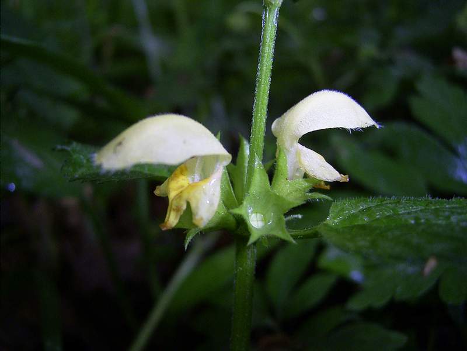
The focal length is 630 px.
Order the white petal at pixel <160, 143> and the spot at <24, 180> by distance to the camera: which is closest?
white petal at pixel <160, 143>
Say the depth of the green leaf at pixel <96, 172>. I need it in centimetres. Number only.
10.2
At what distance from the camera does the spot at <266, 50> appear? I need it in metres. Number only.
0.094
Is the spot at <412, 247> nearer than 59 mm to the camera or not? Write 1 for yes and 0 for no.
0
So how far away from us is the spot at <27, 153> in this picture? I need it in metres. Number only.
0.141
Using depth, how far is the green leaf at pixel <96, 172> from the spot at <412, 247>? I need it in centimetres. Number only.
5.2
